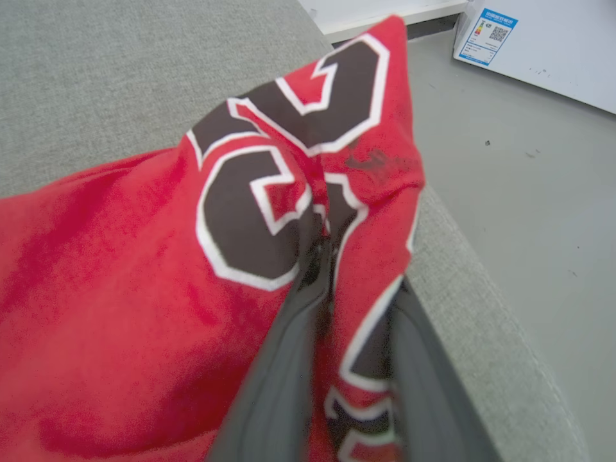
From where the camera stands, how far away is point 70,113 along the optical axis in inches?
5.95

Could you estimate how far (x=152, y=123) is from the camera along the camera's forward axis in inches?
6.04

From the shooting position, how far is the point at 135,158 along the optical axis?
0.435 ft

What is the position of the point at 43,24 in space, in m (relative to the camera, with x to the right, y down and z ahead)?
(-0.142, -0.111, 0.174)

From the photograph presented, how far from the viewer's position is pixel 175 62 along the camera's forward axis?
0.17 m

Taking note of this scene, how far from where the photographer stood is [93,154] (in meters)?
0.14

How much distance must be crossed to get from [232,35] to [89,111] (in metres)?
0.09

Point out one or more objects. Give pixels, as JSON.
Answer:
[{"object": "white appliance", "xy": [577, 58]}, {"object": "garment", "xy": [97, 269]}, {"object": "grey floor", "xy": [609, 256]}]

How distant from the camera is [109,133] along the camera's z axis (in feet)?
0.49

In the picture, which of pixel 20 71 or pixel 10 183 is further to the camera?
pixel 20 71

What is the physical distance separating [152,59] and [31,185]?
0.283ft

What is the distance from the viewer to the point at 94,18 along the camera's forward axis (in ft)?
0.59

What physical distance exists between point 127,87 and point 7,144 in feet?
0.18

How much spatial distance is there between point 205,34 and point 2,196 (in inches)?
5.06

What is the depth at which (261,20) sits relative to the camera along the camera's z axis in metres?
0.20

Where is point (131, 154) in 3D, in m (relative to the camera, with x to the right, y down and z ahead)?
(-0.077, -0.034, 0.145)

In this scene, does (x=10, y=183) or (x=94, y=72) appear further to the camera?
(x=94, y=72)
